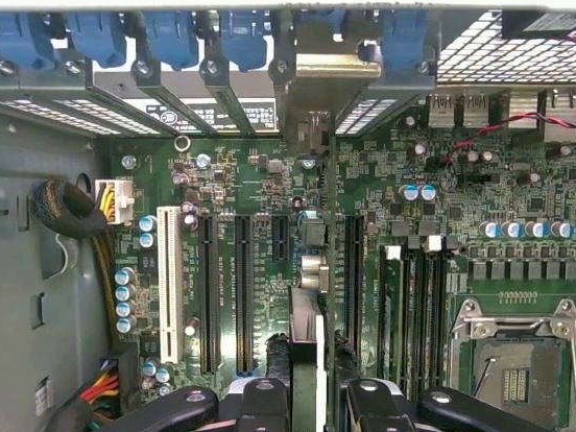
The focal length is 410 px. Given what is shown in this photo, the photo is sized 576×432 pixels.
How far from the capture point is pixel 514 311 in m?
0.234

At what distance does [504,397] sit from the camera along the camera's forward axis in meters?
0.235

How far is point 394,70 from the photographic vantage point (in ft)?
0.391

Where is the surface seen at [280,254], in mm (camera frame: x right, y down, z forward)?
(-4, 21, 229)

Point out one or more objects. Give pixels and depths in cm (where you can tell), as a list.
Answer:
- gpu (308, 365)
- CPU socket (516, 361): 23.4 cm

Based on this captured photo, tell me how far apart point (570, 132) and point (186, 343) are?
230 millimetres

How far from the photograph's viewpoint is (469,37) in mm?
136

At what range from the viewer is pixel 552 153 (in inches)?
8.88

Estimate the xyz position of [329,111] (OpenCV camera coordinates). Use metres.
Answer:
(0.016, -0.040, 0.159)

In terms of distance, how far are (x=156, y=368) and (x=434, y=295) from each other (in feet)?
0.536

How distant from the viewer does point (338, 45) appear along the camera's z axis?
4.64 inches

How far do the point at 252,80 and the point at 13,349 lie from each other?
0.456ft

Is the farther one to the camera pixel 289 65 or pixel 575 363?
pixel 575 363

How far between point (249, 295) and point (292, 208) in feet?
0.182

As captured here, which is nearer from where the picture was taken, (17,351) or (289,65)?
(289,65)

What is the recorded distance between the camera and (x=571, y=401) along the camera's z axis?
0.236m

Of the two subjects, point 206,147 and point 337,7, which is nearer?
point 337,7

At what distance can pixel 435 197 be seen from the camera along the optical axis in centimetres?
23.0
